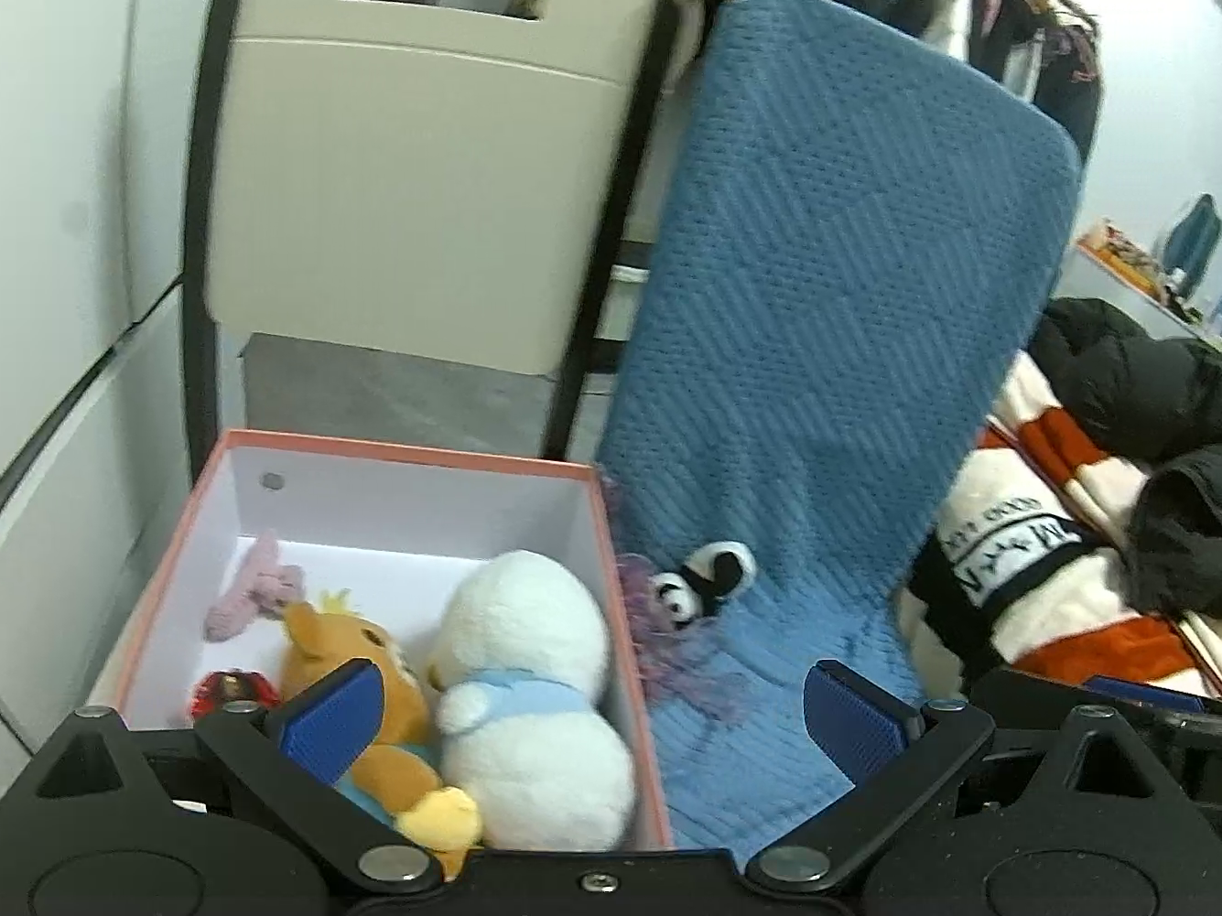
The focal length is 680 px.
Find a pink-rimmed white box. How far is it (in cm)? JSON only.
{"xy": [419, 459], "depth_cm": 54.4}
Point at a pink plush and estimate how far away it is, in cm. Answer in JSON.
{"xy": [254, 587], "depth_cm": 50.8}
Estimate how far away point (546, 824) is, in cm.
32.9
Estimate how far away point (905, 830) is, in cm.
6.9
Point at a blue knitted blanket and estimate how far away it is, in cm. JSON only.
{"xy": [831, 363], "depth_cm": 54.8}
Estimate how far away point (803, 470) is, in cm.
60.2
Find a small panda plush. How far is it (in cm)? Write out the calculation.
Pixel: (698, 587)
Opposite edges: (690, 555), (722, 606)
Size in the image = sqrt((722 - 690)**2 + (606 - 555)**2) = 60 px
True size ~ 5.5 cm
Distance = focal length * true size / size in the image = 680 * 5.5 / 60 = 62.3 cm
